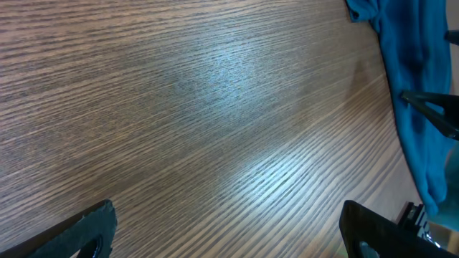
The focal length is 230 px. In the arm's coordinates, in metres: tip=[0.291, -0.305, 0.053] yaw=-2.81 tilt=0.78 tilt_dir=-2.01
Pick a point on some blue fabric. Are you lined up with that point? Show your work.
Blue fabric: pixel (407, 21)
Where the gripper would land if lowered straight down: (169, 186)
Gap right in the image: about 0.327 m
Gap up in the image: about 0.205 m
Image right, in the arm's axes = (cos(yaw), sin(yaw)) = (cos(-2.81), sin(-2.81)) = (-0.946, -0.326)
Image up, in the arm's axes = (-sin(yaw), cos(yaw)) = (0.326, -0.946)
Move = gap right * image right + gap up * image up = 0.327 * (-0.946, -0.326) + 0.205 * (0.326, -0.946) = (-0.243, -0.301) m
Goal = tip + move = (0.291, -0.305) + (-0.243, -0.301) = (0.048, -0.606) m
Distance to move = sqrt((-0.243)^2 + (-0.301)^2) = 0.387 m
Lined up (within 0.02 m)? 0.387 >= 0.02, so no
